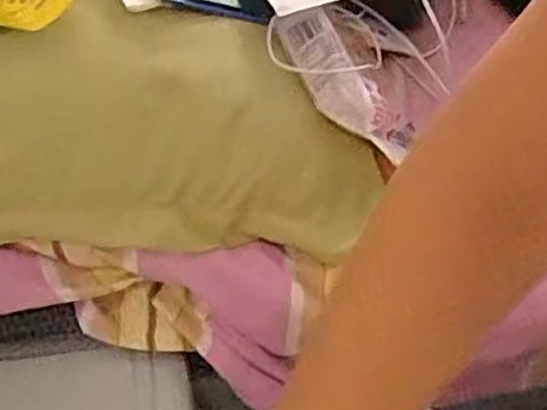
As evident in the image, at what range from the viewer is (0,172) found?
1.875 ft

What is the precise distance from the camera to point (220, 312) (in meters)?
0.63

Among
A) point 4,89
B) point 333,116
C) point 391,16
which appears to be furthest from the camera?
point 391,16

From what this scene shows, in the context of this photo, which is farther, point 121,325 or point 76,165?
point 121,325

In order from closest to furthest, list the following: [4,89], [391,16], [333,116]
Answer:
[4,89] → [333,116] → [391,16]

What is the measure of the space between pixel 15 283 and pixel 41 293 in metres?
0.02

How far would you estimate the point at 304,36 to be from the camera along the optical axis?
2.038ft

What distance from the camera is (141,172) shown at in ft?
1.93

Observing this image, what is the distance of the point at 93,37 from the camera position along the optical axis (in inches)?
22.36

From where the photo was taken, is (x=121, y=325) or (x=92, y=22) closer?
(x=92, y=22)

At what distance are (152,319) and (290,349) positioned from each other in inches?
4.61

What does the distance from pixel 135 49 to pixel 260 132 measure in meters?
0.12

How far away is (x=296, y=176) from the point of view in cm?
61.6

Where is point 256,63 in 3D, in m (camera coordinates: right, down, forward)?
(-0.015, -0.118, 0.611)

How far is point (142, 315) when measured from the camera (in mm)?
635

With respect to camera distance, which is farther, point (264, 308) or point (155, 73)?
point (264, 308)

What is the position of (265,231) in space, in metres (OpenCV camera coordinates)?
(-0.006, 0.021, 0.615)

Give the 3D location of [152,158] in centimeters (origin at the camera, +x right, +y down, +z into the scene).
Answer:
(-9.4, -3.7, 58.7)

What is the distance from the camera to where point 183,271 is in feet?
2.03

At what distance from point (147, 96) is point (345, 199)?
18.3 cm

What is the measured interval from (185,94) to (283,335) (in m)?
0.22

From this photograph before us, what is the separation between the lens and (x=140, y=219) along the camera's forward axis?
59.6 centimetres

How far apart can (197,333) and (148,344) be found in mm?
41
